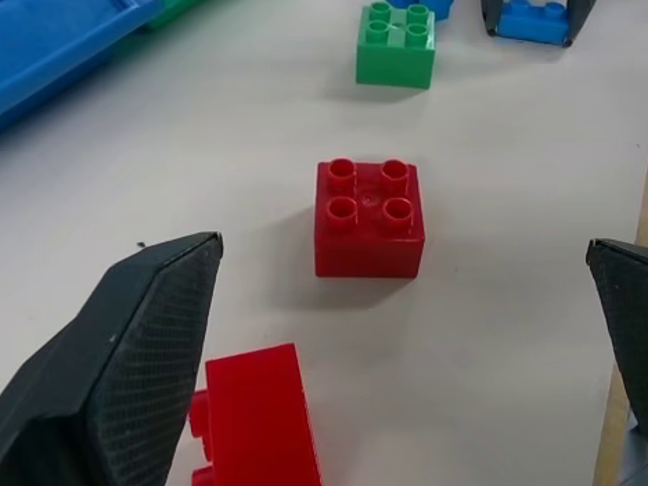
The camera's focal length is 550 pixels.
### The spot at pixel (389, 213) vs the tipped red block seen at (259, 460), which is nearer the lens?
1. the tipped red block seen at (259, 460)
2. the spot at pixel (389, 213)
1

### Who's closer to the camera, the spot at pixel (146, 317) or the spot at pixel (180, 76)?
1. the spot at pixel (180, 76)
2. the spot at pixel (146, 317)
2

### From where this photo was taken, how far away is the spot at pixel (346, 407)?
1. 136 mm
2. 540 mm
3. 271 mm
4. 68 mm
1

### depth from camera for the spot at pixel (375, 35)
1. 213 mm
2. 324 mm
1

### From the tipped red block seen at (259, 460), how far is the spot at pixel (389, 213)?
1. 146 mm
2. 279 mm
3. 534 mm
4. 77 mm
4

### Tell me the distance from the camera to the spot at pixel (457, 229).
1. 169 mm
2. 359 mm
1

### So how far is the spot at pixel (375, 35) from the spot at pixel (457, 229)?
1. 189 mm
2. 93 mm
2

